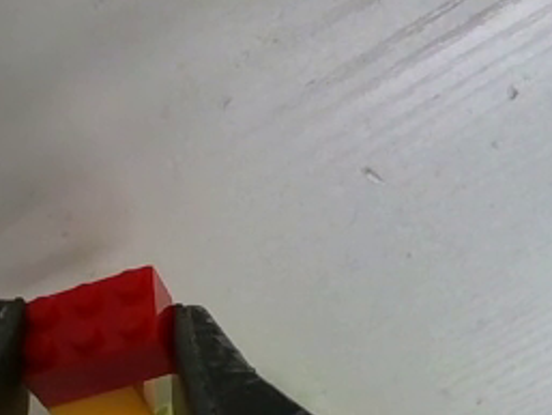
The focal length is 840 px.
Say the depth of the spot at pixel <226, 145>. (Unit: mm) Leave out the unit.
160

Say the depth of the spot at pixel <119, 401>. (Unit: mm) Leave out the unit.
142

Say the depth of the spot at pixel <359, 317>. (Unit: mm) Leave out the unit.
188

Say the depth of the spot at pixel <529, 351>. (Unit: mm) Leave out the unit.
204

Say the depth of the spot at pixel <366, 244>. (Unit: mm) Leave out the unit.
178

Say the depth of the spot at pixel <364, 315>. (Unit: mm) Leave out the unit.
188

